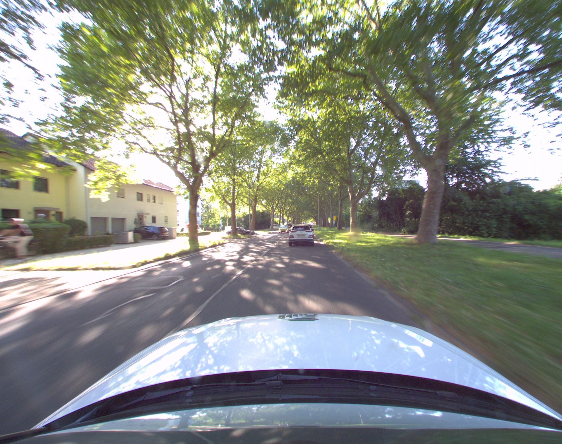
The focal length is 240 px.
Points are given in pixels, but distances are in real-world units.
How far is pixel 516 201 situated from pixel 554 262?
53.1 feet

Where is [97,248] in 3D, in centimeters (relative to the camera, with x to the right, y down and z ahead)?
(-1267, 183, 1755)

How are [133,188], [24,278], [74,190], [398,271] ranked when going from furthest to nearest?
[133,188]
[74,190]
[24,278]
[398,271]

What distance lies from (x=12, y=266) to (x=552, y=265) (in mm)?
17493

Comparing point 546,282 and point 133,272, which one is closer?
point 546,282

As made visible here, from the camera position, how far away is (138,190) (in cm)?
3059

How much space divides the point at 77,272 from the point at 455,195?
24704 mm

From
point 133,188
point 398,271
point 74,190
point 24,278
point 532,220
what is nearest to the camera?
point 398,271

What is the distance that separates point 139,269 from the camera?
345 inches

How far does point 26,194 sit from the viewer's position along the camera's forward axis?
19.6 metres

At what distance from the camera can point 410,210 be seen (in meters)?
25.5

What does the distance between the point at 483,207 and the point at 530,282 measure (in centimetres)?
1850

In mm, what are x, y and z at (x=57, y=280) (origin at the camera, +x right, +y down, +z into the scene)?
(-6429, 1670, 7372)

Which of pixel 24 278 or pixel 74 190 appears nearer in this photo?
pixel 24 278

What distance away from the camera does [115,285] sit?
6.55 metres

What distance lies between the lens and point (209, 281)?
6.78 m

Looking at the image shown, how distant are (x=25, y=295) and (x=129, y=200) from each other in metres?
26.2

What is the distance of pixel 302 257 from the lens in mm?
10936

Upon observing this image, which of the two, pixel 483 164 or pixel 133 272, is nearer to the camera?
pixel 133 272

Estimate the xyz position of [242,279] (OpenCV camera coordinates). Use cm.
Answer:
(-106, 159, 681)

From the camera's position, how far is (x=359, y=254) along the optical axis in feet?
33.0

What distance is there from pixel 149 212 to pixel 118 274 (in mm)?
27631

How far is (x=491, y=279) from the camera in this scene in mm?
4801
